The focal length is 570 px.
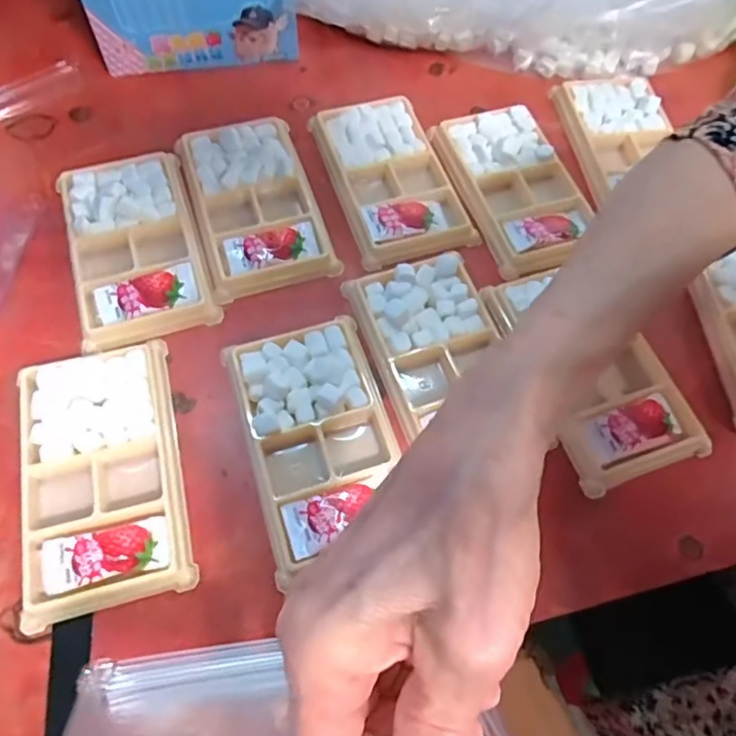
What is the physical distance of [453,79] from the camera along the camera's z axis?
0.453m

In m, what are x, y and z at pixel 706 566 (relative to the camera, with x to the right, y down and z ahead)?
(0.172, 0.101, 0.291)

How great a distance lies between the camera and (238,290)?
0.347 metres

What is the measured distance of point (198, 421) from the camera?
1.028 feet

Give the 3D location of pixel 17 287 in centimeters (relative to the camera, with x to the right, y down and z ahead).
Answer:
(-21.5, -4.9, 35.0)

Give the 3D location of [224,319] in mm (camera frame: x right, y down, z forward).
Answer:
(-86, -29, 343)

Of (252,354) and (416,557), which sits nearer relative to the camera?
(416,557)

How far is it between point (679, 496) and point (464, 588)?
0.220 metres

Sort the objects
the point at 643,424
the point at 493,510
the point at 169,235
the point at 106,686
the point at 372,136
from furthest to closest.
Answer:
the point at 372,136
the point at 169,235
the point at 643,424
the point at 106,686
the point at 493,510

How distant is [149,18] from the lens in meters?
0.398

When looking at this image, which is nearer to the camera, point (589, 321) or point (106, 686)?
point (589, 321)

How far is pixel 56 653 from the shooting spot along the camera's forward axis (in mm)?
263

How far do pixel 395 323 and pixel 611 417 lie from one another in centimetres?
13.1

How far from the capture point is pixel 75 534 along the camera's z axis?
27.3 centimetres

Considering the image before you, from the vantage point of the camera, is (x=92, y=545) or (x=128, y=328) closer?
(x=92, y=545)

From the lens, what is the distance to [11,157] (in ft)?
1.296

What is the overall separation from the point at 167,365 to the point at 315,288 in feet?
0.331

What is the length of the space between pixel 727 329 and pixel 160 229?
1.172ft

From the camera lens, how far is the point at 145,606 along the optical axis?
27.1 cm

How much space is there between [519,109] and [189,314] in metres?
0.277

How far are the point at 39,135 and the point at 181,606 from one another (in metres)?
0.343

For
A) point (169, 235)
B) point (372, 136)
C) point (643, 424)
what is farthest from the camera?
point (372, 136)

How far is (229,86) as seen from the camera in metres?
0.435
